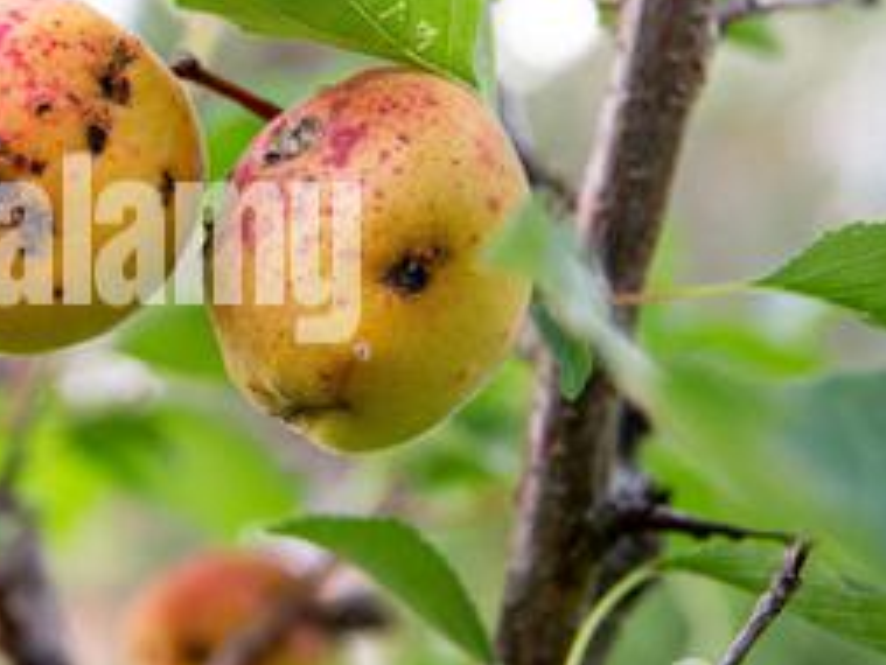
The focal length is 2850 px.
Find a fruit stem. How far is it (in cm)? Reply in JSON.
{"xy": [225, 89], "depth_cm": 32.6}
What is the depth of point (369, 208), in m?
0.298
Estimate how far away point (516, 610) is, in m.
0.352
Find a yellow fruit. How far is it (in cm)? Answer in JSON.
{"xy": [397, 260], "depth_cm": 29.8}
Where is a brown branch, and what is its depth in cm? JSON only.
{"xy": [740, 649], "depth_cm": 30.6}
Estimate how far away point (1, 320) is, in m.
0.310
